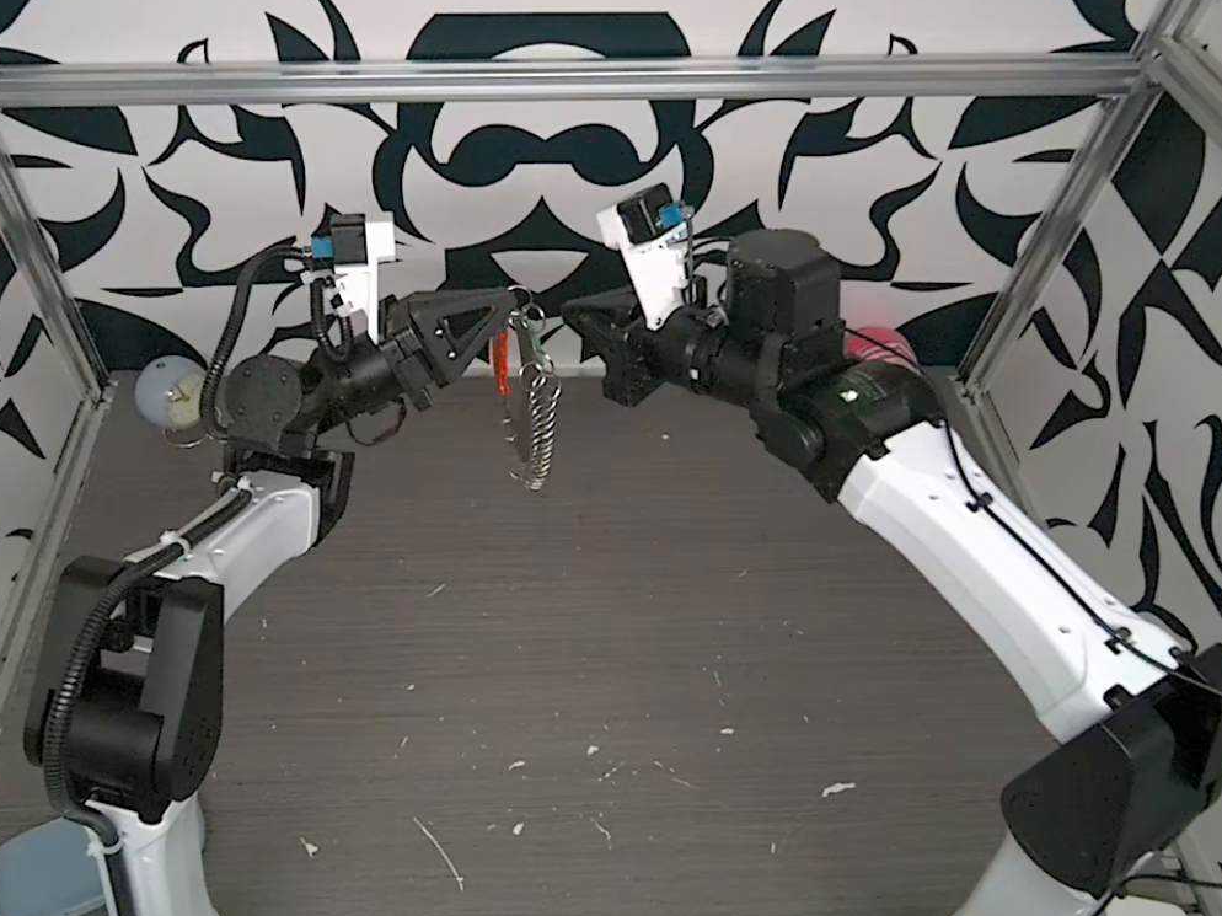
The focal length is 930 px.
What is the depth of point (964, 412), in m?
1.25
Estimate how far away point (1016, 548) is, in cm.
50.4
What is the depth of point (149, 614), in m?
0.56
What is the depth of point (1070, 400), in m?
1.10
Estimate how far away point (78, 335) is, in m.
1.21
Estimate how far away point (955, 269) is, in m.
1.16
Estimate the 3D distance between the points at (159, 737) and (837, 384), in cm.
45.4
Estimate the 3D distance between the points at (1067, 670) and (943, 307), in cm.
87.4
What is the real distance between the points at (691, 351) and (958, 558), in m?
0.23
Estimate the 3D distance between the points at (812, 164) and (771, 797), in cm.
69.0
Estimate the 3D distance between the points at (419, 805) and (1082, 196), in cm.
98.0
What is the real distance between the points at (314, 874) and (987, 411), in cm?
104.1
